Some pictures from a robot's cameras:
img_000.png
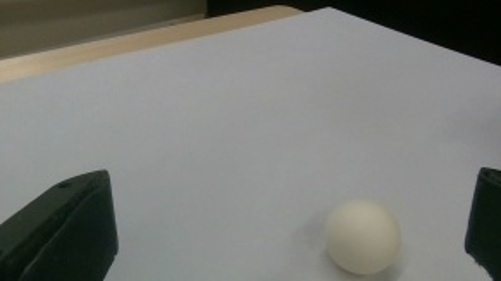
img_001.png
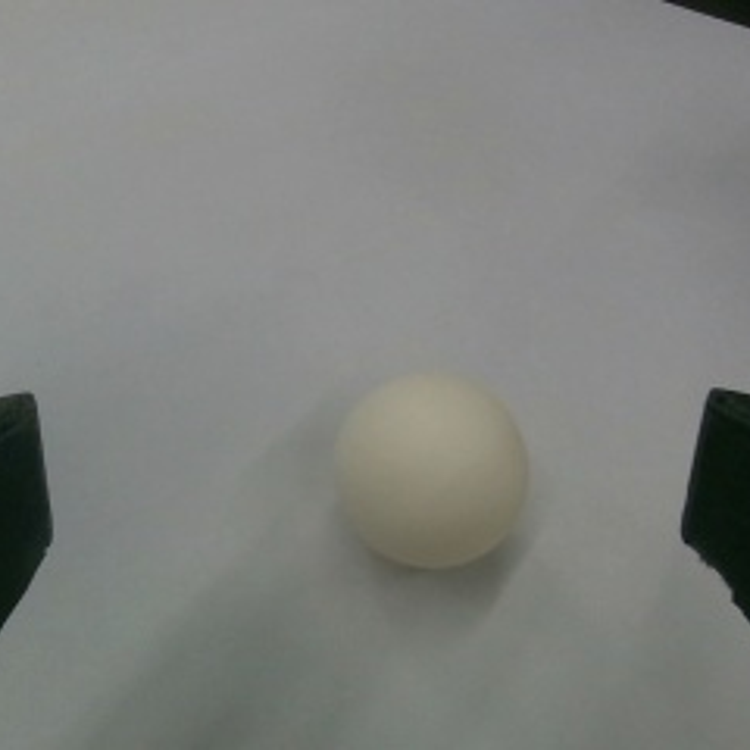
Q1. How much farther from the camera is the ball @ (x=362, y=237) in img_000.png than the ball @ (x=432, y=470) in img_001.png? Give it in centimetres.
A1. 6.1 cm

